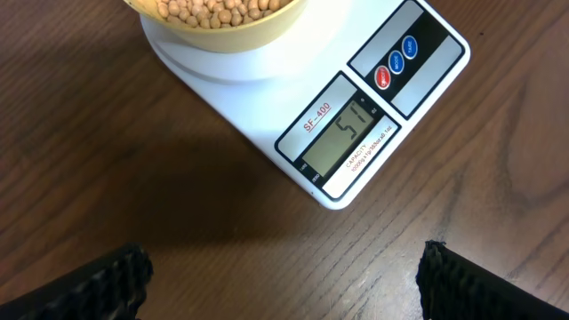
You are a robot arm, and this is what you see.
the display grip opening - 2 cm
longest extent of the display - 5 cm
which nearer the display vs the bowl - The bowl
